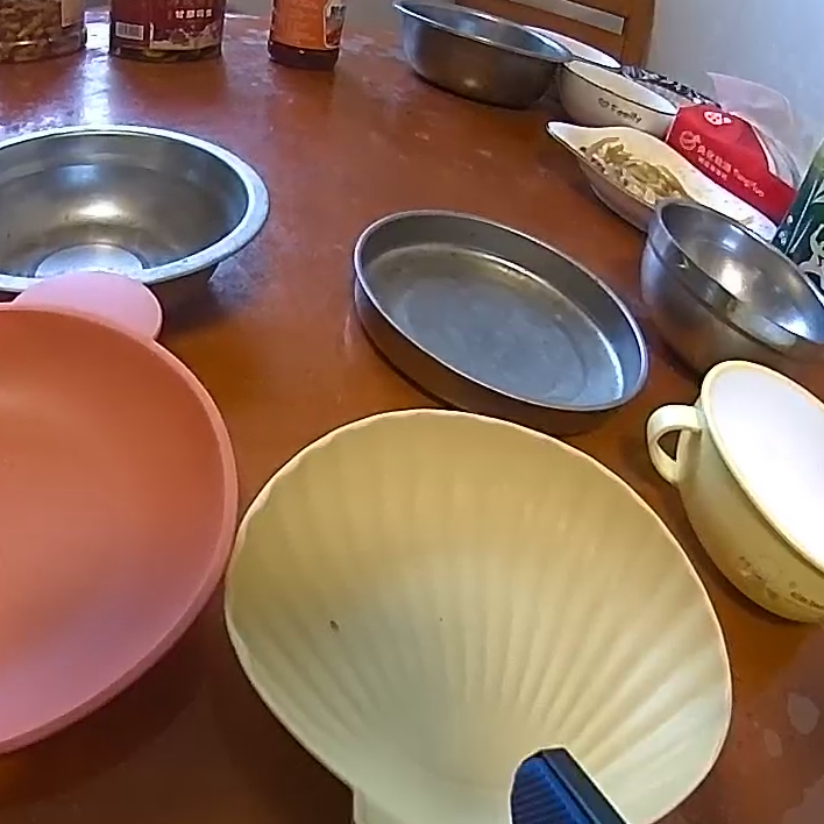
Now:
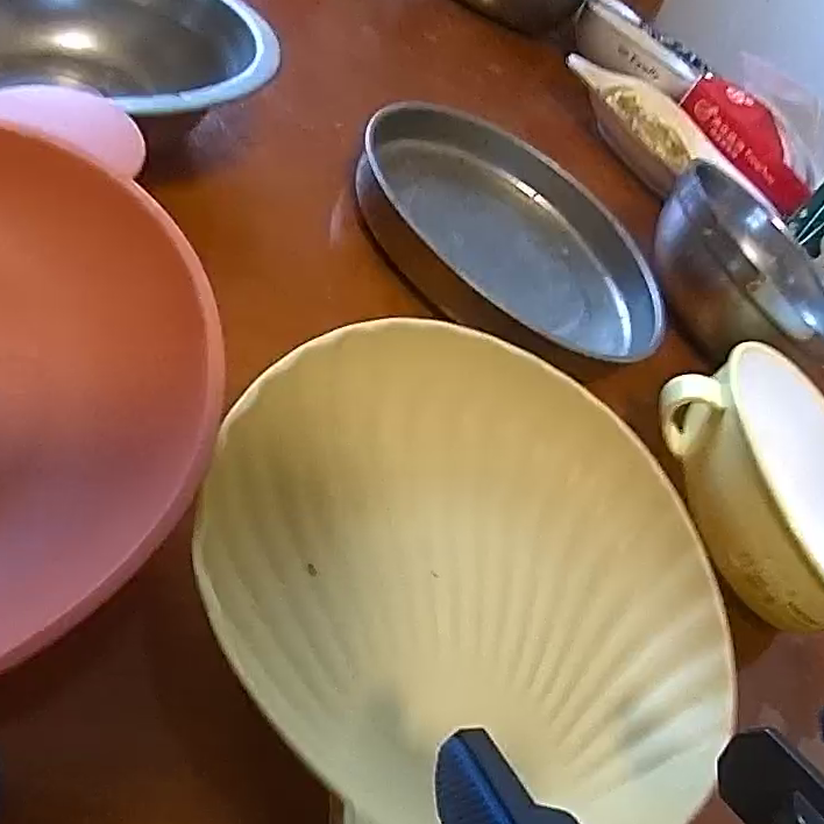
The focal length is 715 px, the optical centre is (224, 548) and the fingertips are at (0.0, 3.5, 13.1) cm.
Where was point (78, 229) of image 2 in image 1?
[117, 387]
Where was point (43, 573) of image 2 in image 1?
[113, 646]
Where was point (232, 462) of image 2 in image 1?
[253, 549]
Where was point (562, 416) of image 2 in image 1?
[546, 471]
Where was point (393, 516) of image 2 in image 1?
[399, 577]
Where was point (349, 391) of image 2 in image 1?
[349, 481]
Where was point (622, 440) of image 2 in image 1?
[605, 482]
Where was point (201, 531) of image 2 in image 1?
[232, 604]
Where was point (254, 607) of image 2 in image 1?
[286, 661]
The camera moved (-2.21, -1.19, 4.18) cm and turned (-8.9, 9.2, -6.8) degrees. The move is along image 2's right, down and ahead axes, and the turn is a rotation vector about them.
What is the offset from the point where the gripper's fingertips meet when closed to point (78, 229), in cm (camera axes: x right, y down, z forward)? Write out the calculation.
In image 1: (117, 387)
Lens distortion: too large to triangulate
Estimated depth ≈ 14.4 cm
Right of the camera ≈ -3.2 cm
Down from the camera ≈ -7.0 cm
From the fingertips = (right, down, depth) − fingertips = (-3.2, -7.0, 14.4) − (0.0, 3.5, 13.1) = (-3.2, -10.5, 1.3) cm
Between the fingers? no
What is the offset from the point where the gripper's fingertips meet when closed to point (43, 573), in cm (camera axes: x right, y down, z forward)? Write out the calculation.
In image 1: (113, 646)
Lens distortion: small
Without the rotation = (113, 646) rotated by (8.9, -9.2, 6.8) degrees = (-12, 515)
Parallax in y = 515 − 573 = -58 px
Pixels from centre = 515 − 548 = -33 px
Depth = (focal length × move down − pixels from centre × move ahead) ÷ parallax = (715 × (-1.19) − (-33) × 4.18) ÷ (-58) = (-850.85 − (-137.94)) ÷ (-58) = -712.91 ÷ (-58) = 12.3 cm
Right of the camera = (x − centre x) × depth ÷ focal length = (43 − 224) × 12.3 ÷ 715 = -3.1 cm
Down from the camera = (y − centre y) × depth ÷ focal length = (573 − 548) × 12.3 ÷ 715 = 0.4 cm
From the fingertips = (right, down, depth) − fingertips = (-3.1, 0.4, 12.3) − (0.0, 3.5, 13.1) = (-3.1, -3.1, -0.8) cm
Between the fingers? no
